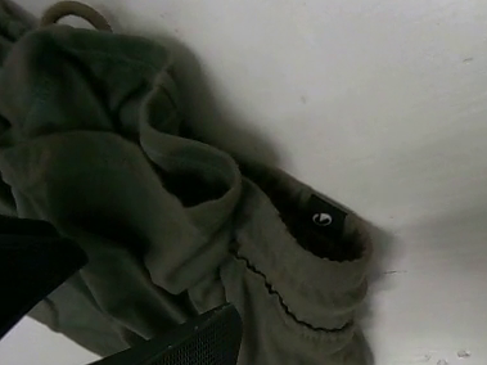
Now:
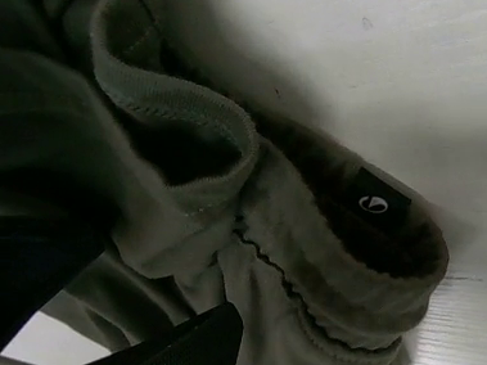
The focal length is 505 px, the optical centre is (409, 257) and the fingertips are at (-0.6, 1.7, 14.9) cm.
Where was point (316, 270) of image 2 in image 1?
[285, 267]
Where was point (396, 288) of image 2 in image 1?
[334, 272]
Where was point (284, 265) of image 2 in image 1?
[265, 270]
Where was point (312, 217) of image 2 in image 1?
[278, 226]
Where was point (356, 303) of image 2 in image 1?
[310, 289]
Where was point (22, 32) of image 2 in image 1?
[95, 123]
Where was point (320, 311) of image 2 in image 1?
[287, 299]
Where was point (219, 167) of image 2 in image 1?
[216, 196]
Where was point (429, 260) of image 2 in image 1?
[359, 251]
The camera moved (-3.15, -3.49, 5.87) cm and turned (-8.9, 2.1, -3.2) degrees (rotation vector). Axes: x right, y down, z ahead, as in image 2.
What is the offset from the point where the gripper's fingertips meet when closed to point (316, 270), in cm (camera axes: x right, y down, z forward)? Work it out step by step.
Same point in image 1: (285, 267)
Lens distortion: small
Corrected for the turn = (285, 267) rotated by (8.9, -2.1, 3.2) degrees = (266, 180)
Shift in y = 180 - 270 = -90 px
Pixels from centre = 180 - 257 = -77 px
Depth = (focal length × move down - pixels from centre × move ahead) / shift = (505 × (-3.49) - (-77) × 5.87) / (-90) = (-1762.45 - (-451.99)) / (-90) = -1310.46 / (-90) = 14.6 cm
Right of the camera = (x - centre x) × depth / focal length = (316 - 409) × 14.6 / 505 = -2.7 cm
Down from the camera = (y - centre y) × depth / focal length = (270 - 257) × 14.6 / 505 = 0.4 cm
From the fingertips = (right, down, depth) - fingertips = (-2.7, 0.4, 14.6) - (-0.6, 1.7, 14.9) = (-2.1, -1.3, -0.3) cm
Would closing now pinch that exact spot? maybe
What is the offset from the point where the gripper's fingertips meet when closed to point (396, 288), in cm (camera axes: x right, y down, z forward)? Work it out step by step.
Same point in image 1: (334, 272)
Lens distortion: small
Corrected for the turn = (334, 272) rotated by (8.9, -2.1, 3.2) degrees = (316, 188)
Shift in y = 188 - 288 = -100 px
Pixels from centre = 188 - 257 = -69 px
Depth = (focal length × move down - pixels from centre × move ahead) / shift = (505 × (-3.49) - (-69) × 5.87) / (-100) = (-1762.45 - (-405.03)) / (-100) = -1357.42 / (-100) = 13.6 cm
Right of the camera = (x - centre x) × depth / focal length = (396 - 409) × 13.6 / 505 = -0.4 cm
Down from the camera = (y - centre y) × depth / focal length = (288 - 257) × 13.6 / 505 = 0.8 cm
From the fingertips = (right, down, depth) - fingertips = (-0.4, 0.8, 13.6) - (-0.6, 1.7, 14.9) = (0.2, -0.9, -1.3) cm
Would closing now pinch that exact spot? maybe
